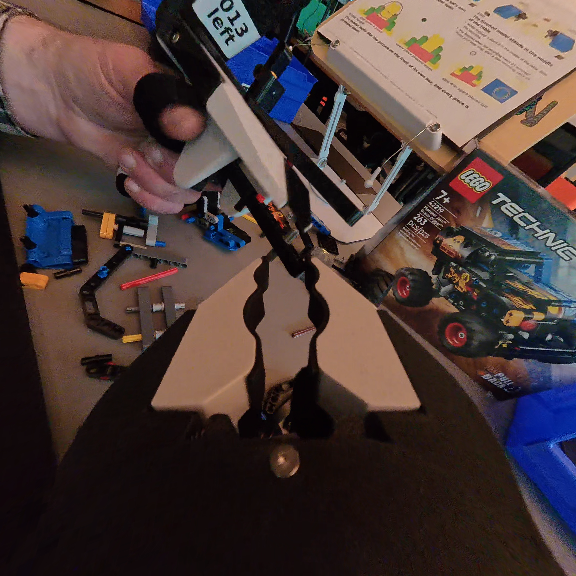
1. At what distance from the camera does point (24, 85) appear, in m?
approximately 0.164 m
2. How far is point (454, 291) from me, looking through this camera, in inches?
approximately 11.6 in
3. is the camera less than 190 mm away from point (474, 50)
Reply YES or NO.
NO
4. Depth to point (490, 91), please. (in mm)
approximately 295 mm
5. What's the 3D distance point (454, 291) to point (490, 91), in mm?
approximately 238 mm
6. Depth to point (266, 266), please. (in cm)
approximately 12.4 cm
